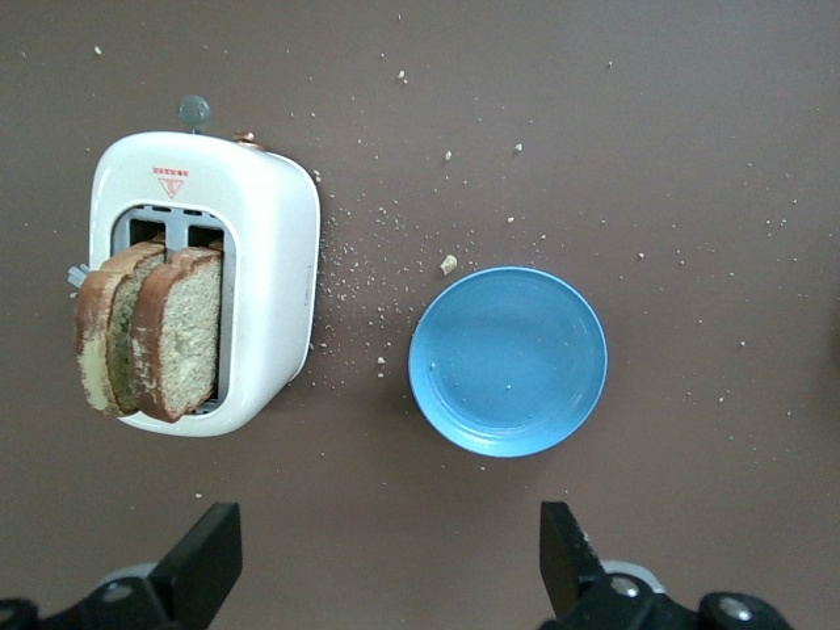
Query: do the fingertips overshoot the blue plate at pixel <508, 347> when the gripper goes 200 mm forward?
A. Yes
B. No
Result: B.
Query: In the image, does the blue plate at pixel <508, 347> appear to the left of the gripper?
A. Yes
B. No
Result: B.
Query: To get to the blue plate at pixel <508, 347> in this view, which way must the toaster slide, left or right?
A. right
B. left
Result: A.
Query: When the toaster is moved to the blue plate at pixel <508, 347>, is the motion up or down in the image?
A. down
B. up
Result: A.
